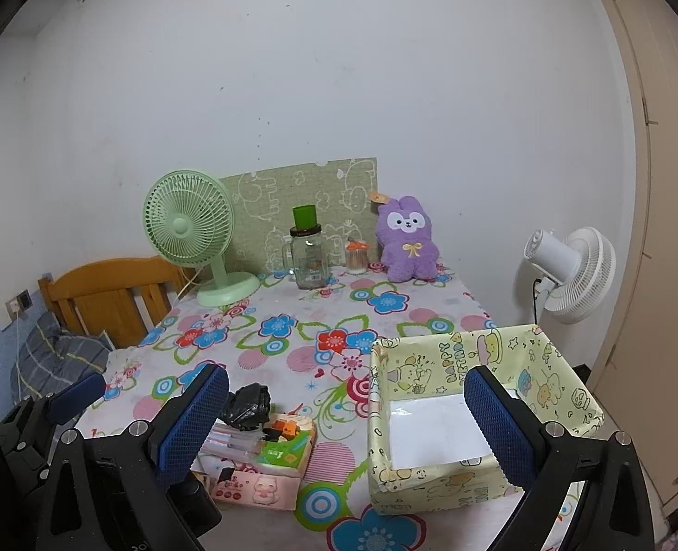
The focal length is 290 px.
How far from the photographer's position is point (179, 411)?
0.073 meters

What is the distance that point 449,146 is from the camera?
663mm

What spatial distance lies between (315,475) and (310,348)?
22.6 cm

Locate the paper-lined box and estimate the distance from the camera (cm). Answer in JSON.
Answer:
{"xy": [433, 430], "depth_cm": 26.3}

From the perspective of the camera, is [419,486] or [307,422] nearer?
[419,486]

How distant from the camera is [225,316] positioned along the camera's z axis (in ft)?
1.901

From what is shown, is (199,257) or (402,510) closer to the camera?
(402,510)

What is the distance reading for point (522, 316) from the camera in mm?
850

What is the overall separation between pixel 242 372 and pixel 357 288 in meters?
0.322

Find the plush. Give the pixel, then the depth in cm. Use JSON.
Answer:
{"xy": [406, 240], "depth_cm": 63.2}

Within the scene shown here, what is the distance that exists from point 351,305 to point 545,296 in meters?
0.557

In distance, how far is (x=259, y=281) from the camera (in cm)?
71.9

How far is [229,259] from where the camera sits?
78.3 centimetres

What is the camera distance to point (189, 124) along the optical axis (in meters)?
0.633

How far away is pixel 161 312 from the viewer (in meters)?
0.816

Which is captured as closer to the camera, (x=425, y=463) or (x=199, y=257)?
(x=425, y=463)

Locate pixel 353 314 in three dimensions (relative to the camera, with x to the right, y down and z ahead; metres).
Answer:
(0.028, 0.073, 0.535)

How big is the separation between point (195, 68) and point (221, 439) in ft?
2.838

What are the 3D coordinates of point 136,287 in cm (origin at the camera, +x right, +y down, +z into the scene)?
(-69.3, 3.3, 79.9)
